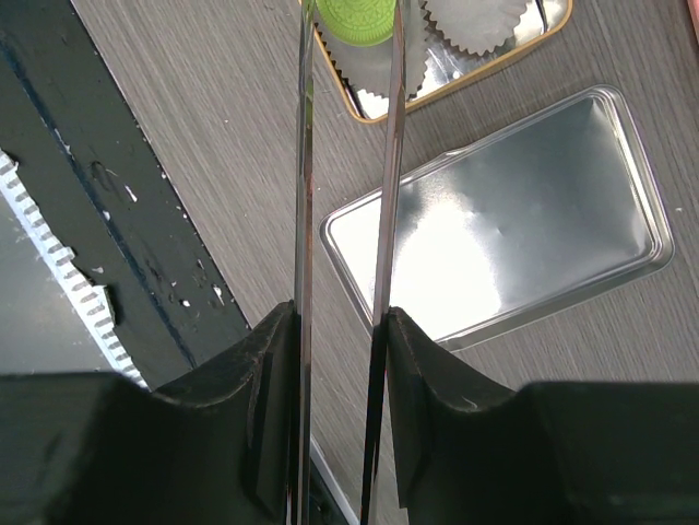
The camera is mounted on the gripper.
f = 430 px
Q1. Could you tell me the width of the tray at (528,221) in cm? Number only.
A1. 16.6

